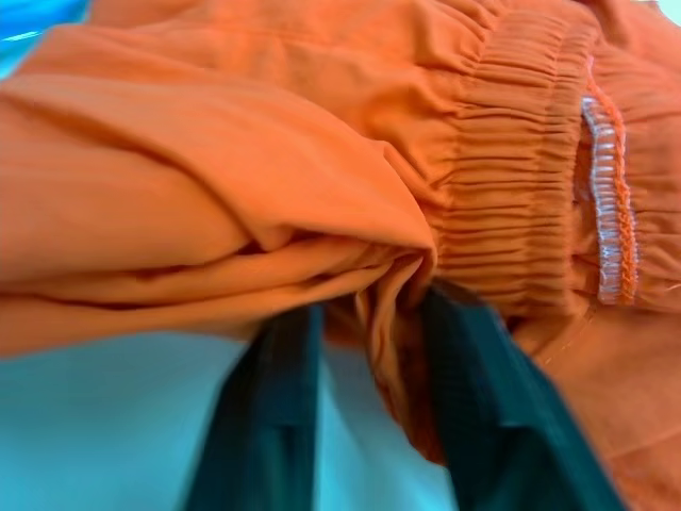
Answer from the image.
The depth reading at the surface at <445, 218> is 3.7 inches.
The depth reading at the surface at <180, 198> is 2.4 inches.
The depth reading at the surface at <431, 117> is 3.9 inches.
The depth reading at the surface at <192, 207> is 2.4 inches.
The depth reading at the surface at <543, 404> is 2.4 inches.
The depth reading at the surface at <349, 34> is 4.1 inches.
